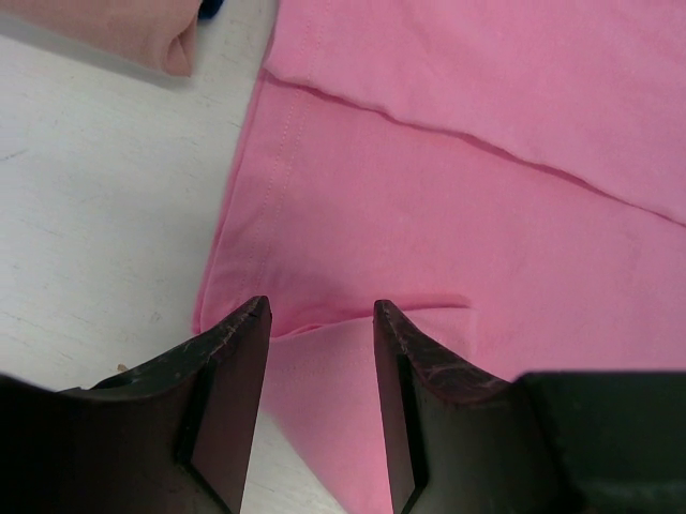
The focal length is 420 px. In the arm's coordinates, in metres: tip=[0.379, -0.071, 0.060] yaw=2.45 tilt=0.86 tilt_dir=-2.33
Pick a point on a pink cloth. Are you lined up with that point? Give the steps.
Pink cloth: pixel (522, 267)
Going straight down, the gripper lands at: (317, 294)
Gap right in the image: about 0.097 m
Gap up in the image: about 0.013 m
Image right, in the arm's axes = (cos(yaw), sin(yaw)) = (cos(2.45), sin(2.45)) = (-0.770, 0.638)
Image up, in the arm's axes = (-sin(yaw), cos(yaw)) = (-0.638, -0.770)
Move = gap right * image right + gap up * image up = 0.097 * (-0.770, 0.638) + 0.013 * (-0.638, -0.770) = (-0.083, 0.052) m
Goal = tip + move = (0.379, -0.071) + (-0.083, 0.052) = (0.296, -0.019) m
Distance to move = sqrt((-0.083)^2 + 0.052^2) = 0.098 m
Lined up (within 0.02 m)? 0.098 >= 0.02, so no
